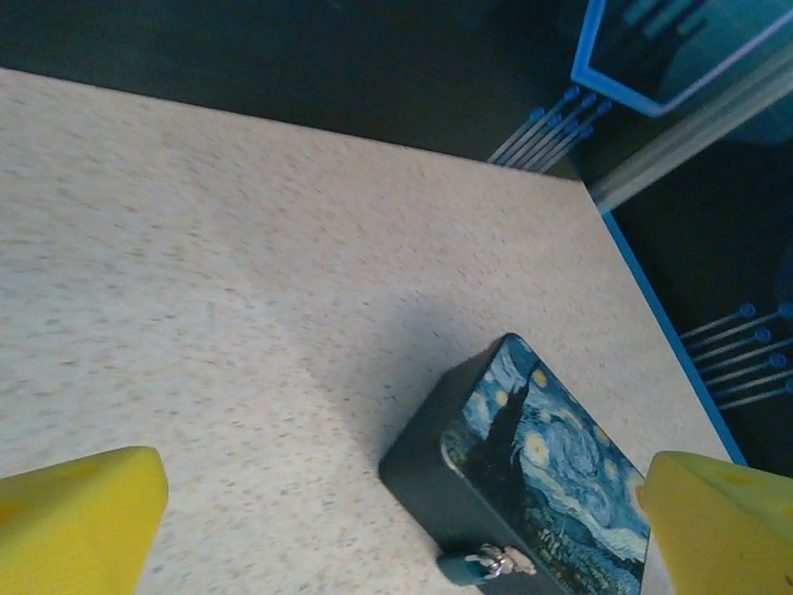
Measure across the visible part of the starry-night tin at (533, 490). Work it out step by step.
Real size ≈ 15.5 cm
Endpoints: (442, 570), (602, 431)
Apparent size = √((602 - 442)² + (570 - 431)²) = 212 px
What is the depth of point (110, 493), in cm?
7.8
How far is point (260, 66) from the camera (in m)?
0.378
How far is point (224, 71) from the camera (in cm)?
37.2
